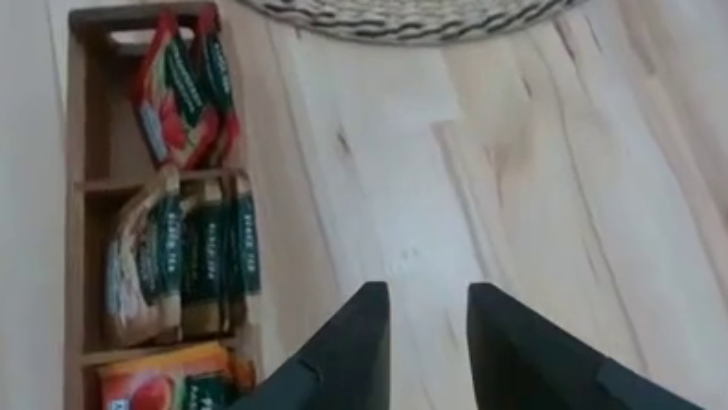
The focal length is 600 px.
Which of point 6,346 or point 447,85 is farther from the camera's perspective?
point 447,85

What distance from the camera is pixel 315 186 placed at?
324 mm

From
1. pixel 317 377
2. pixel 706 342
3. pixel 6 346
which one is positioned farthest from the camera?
pixel 706 342

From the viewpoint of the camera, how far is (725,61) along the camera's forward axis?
14.58 inches

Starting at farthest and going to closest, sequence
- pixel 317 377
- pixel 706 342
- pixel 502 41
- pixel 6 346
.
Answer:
1. pixel 502 41
2. pixel 706 342
3. pixel 6 346
4. pixel 317 377

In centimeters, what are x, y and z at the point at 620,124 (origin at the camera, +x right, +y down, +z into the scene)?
(15.2, -4.8, 35.2)

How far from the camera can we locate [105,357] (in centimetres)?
24.4

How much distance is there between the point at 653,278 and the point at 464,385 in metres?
0.123

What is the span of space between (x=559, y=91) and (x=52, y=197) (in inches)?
11.38

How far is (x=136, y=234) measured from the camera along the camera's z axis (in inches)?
9.87

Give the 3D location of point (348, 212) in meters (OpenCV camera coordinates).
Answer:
(-0.008, 0.004, 0.322)

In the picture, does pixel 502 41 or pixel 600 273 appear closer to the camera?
pixel 600 273

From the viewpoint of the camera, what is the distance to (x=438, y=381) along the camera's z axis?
0.302 meters

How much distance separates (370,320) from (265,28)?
29.2 centimetres

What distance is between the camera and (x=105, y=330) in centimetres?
25.5

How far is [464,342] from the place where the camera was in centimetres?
30.9

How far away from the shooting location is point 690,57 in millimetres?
369

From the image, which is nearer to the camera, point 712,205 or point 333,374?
point 333,374

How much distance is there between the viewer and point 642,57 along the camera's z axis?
366 millimetres

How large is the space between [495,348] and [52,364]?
0.882ft

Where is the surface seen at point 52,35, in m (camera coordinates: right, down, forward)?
(-0.175, -0.095, 0.335)

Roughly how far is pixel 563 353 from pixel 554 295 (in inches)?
10.13

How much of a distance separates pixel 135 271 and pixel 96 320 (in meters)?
0.032
